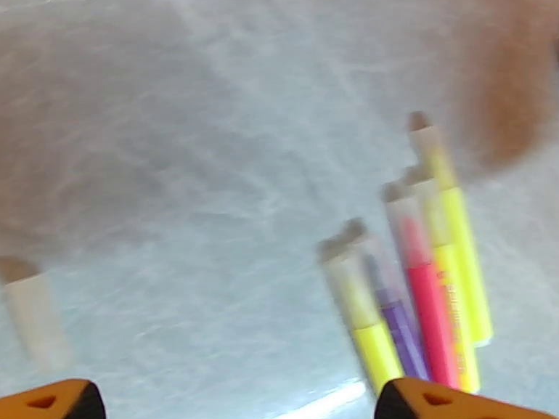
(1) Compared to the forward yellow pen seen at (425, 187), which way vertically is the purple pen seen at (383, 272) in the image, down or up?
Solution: down
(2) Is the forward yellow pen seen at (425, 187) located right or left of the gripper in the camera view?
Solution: right
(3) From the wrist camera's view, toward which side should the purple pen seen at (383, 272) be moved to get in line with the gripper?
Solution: left
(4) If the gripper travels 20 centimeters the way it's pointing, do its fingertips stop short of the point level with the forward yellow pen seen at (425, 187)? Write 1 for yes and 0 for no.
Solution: 0
